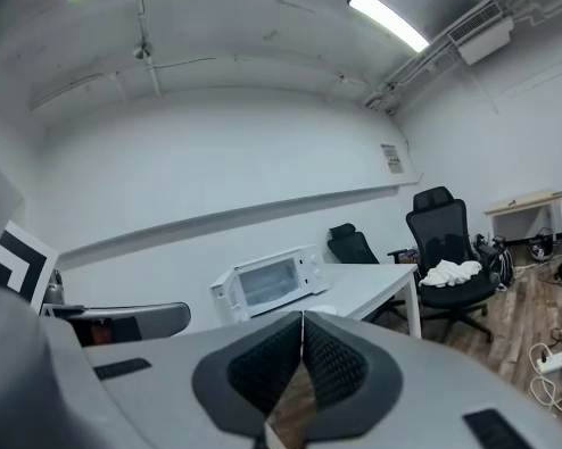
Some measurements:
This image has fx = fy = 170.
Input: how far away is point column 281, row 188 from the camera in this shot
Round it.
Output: About 1.9 metres.
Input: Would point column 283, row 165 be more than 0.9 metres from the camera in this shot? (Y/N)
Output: Y
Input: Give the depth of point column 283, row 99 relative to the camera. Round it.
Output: The camera is 2.1 metres from point column 283, row 99.
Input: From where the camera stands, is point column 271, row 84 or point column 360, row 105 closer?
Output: Should be point column 271, row 84.
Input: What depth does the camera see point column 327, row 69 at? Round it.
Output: Estimated at 1.9 metres.
